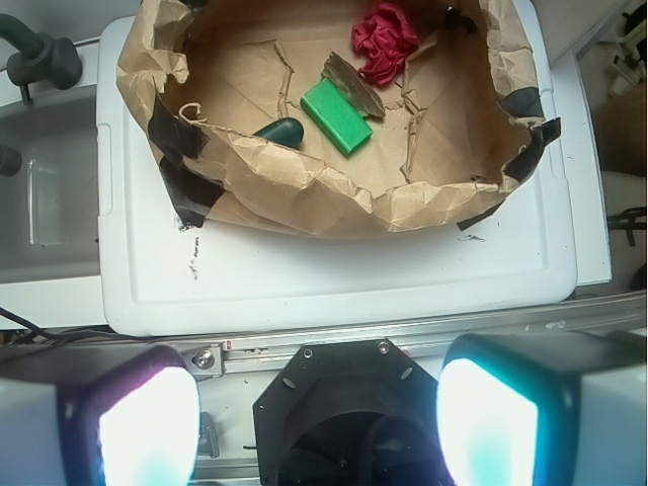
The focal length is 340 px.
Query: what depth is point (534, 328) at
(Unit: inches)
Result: 10.6 inches.
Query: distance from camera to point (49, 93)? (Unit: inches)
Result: 11.2 inches.
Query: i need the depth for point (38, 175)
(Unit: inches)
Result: 11.1 inches.
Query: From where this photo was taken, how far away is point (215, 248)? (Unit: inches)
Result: 10.9 inches.
